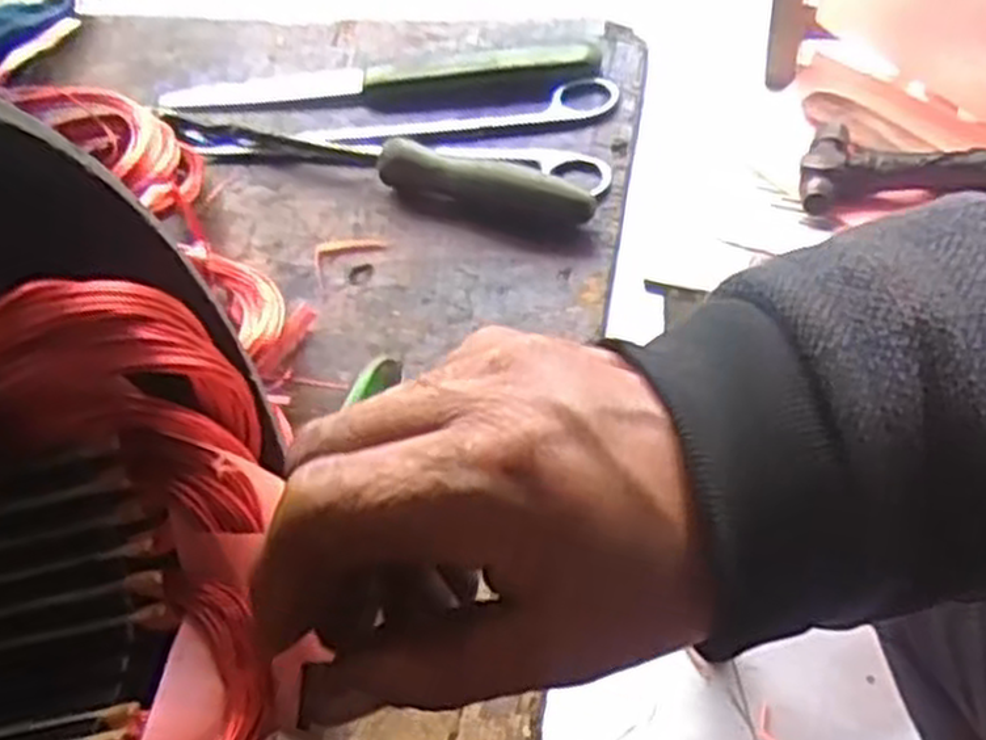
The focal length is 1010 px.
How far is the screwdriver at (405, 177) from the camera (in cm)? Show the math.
Edges: (165, 118), (596, 211)
Physical size parallel to the image plane: about 20.9 cm
Size in pixels = sqrt((596 - 165)^2 + (211 - 118)^2) = 441 px
Depth = focal length * physical size / size in pixels = 1010 * 20.9 / 441 = 47.9 cm
